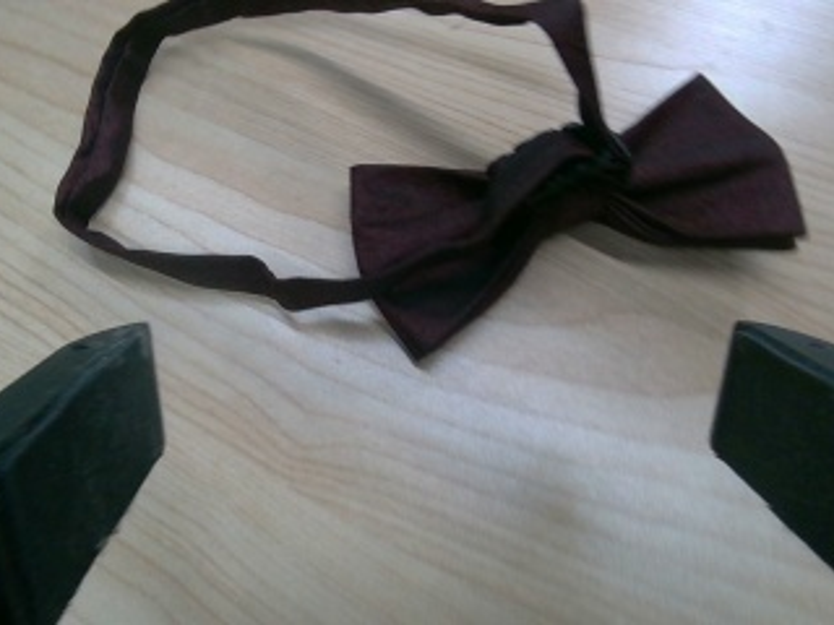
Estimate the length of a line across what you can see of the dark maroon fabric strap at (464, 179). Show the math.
Physical size ≈ 20.3 cm
Opposite edges: (63, 179), (788, 179)
Apparent size = 788 − 63 = 725 px
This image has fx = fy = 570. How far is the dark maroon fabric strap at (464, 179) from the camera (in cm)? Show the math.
Depth = focal length × physical size ÷ apparent size = 570 × 20.3 ÷ 725 = 16.0 cm
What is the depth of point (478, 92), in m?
0.19
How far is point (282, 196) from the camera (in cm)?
17.4
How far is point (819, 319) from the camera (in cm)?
15.4
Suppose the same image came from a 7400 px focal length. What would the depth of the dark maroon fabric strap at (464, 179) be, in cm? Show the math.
Depth = focal length × physical size ÷ apparent size = 7400 × 20.3 ÷ 725 = 207.2 cm
